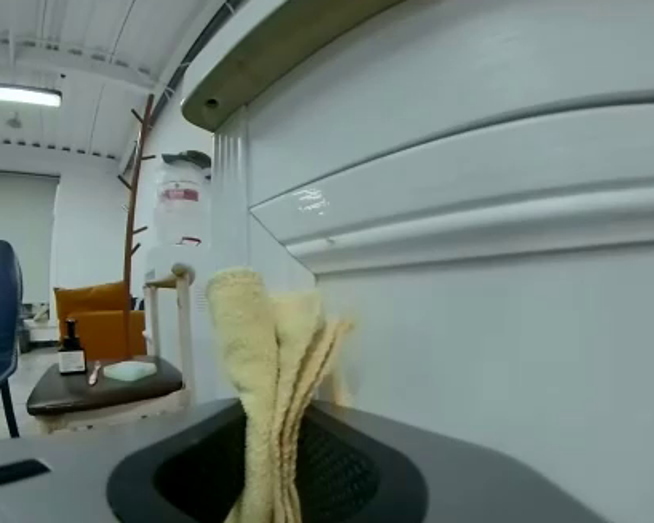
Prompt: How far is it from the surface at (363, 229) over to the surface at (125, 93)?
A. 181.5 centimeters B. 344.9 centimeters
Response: B

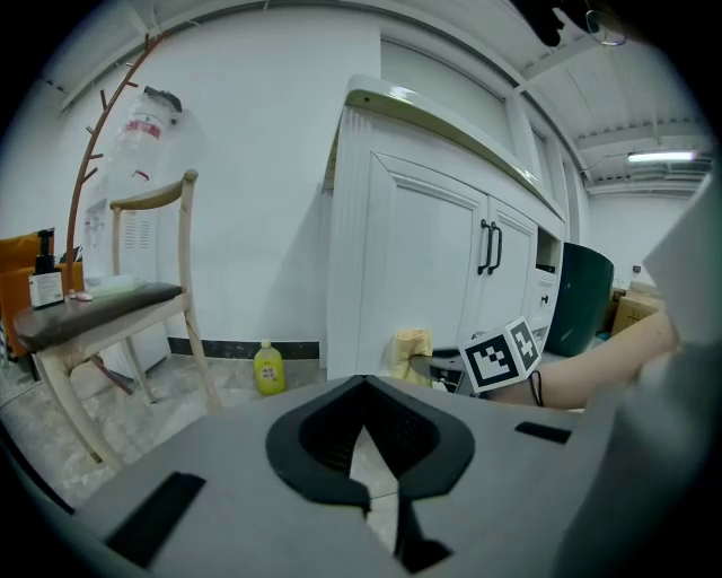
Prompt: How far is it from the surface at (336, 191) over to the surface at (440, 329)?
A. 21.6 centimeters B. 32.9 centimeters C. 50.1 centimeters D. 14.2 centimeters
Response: B

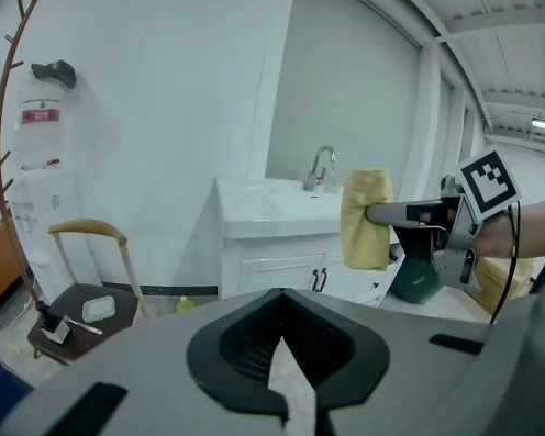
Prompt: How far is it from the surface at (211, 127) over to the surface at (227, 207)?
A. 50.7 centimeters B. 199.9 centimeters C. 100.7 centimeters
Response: A

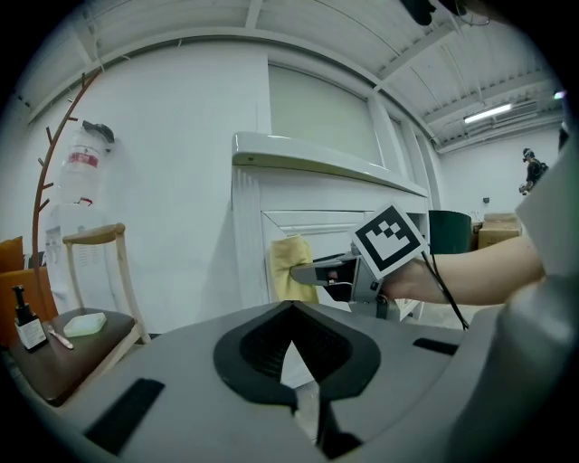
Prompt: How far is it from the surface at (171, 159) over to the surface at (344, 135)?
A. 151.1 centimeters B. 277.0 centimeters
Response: A

